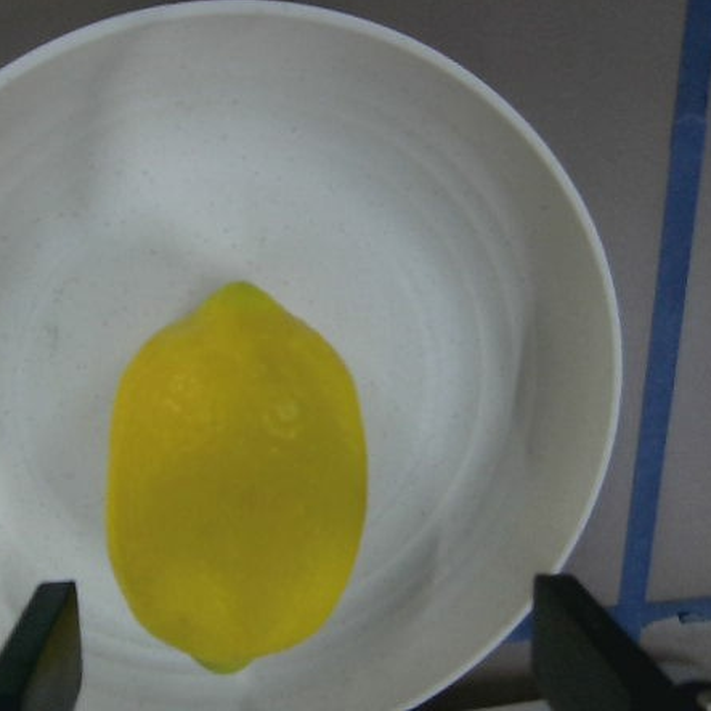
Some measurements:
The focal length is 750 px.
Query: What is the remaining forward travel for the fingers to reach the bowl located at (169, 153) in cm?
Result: Around 3.6 cm.
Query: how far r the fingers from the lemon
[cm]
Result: Around 3.3 cm.
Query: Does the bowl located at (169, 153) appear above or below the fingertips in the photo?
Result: Above.
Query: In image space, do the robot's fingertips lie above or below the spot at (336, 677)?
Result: Above.
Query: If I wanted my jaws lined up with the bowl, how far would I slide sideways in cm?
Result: Left by 3.1 cm.
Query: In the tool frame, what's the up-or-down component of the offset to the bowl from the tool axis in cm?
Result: Up by 9.7 cm.
